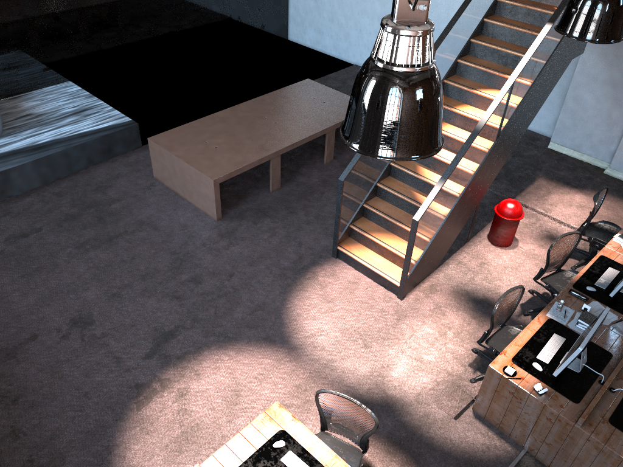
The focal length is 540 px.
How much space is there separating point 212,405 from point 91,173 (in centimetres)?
509

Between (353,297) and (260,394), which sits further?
(353,297)

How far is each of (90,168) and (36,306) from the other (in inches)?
125

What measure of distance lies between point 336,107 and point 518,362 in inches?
228

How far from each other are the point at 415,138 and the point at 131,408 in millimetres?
4634

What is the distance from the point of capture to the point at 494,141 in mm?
6846

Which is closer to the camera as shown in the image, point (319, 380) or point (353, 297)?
point (319, 380)

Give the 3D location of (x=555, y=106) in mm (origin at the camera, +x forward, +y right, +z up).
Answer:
(10290, 4647, 2419)

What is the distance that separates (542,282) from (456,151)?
213cm

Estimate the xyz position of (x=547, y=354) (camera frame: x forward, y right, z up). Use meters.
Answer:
(5.34, 2.33, -1.20)

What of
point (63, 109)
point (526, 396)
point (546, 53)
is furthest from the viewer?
point (63, 109)

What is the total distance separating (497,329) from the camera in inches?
260

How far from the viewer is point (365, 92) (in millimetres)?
2084

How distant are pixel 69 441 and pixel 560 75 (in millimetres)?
7514

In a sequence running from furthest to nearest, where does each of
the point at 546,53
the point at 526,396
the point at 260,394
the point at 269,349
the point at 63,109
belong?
the point at 63,109
the point at 546,53
the point at 269,349
the point at 260,394
the point at 526,396

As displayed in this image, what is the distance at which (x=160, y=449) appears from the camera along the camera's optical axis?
5.20 meters

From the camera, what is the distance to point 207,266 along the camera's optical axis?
727cm

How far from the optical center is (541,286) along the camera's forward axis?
7220 millimetres

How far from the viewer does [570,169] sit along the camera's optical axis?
9.67 metres

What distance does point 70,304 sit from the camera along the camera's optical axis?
6617 millimetres

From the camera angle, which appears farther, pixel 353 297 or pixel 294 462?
pixel 353 297

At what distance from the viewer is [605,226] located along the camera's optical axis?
24.8 ft

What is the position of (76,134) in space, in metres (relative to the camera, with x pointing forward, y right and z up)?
(9.01, -3.93, 1.66)
